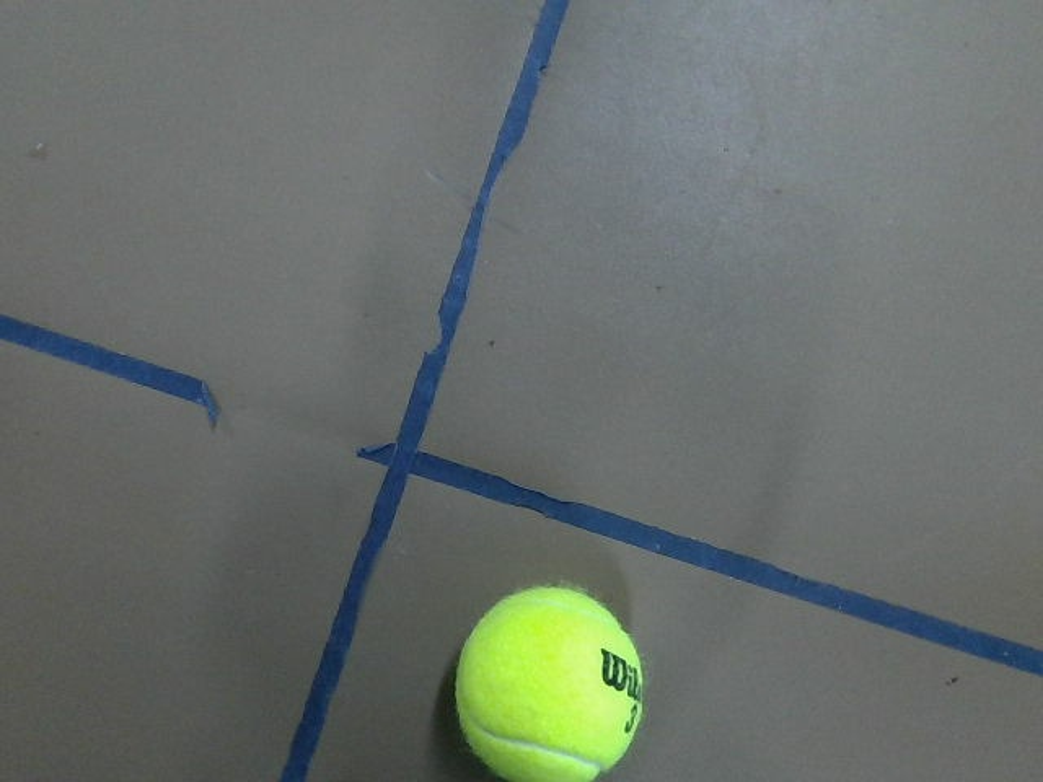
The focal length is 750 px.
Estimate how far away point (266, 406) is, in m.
0.321
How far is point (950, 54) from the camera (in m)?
0.324
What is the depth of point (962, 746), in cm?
30.7
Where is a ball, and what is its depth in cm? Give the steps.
Pixel: (548, 672)
Endpoints: (455, 684), (641, 684)
Apparent size = 641 − 455 = 186 px
Actual size ≈ 6.5 cm
Distance = focal length × actual size ÷ apparent size = 750 × 6.5 ÷ 186 = 26.2 cm
